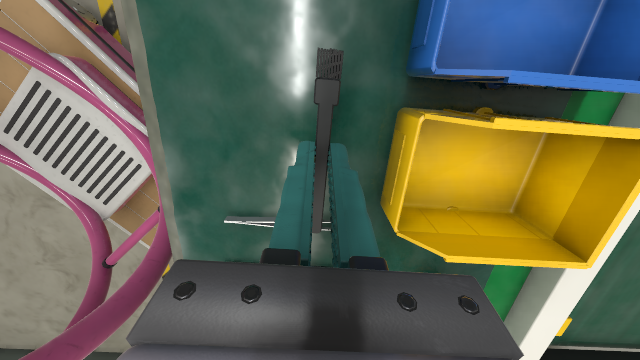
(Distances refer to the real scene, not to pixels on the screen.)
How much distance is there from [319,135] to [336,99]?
25 mm

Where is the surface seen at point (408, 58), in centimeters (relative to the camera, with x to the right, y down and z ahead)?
(6.9, -9.4, 18.3)

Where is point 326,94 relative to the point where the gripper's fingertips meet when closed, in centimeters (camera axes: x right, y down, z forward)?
(0.3, -3.4, -2.0)

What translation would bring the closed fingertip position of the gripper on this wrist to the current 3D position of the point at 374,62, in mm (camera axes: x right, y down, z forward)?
(42, -74, 20)

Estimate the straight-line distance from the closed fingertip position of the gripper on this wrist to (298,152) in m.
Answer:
0.025

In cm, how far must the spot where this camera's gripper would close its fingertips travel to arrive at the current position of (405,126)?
6.9

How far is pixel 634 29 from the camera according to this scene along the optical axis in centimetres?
15.4

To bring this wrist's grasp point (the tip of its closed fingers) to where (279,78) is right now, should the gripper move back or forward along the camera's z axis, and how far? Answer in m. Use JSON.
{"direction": "forward", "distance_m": 0.024}

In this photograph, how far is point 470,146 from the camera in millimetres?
211

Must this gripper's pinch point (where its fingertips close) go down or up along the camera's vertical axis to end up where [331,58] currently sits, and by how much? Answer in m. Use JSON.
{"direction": "up", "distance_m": 0.054}

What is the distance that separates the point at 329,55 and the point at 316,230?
125mm

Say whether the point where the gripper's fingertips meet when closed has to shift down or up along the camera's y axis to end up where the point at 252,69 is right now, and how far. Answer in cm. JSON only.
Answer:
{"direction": "up", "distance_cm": 6.9}

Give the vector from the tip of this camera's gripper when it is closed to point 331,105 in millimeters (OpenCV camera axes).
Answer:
(6, -28, -18)

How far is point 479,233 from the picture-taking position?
0.198 m

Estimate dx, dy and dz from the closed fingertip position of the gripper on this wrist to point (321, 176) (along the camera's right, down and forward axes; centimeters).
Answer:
(0.0, 1.7, 0.2)

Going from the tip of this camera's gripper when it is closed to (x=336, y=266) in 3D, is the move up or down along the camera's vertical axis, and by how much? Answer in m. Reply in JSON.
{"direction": "down", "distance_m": 0.049}

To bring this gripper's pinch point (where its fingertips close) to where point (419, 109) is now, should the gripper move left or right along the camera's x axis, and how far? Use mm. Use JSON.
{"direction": "right", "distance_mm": 78}

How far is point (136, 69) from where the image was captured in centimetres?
18.8

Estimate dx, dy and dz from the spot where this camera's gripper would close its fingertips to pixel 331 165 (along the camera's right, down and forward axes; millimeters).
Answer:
(6, 11, -28)
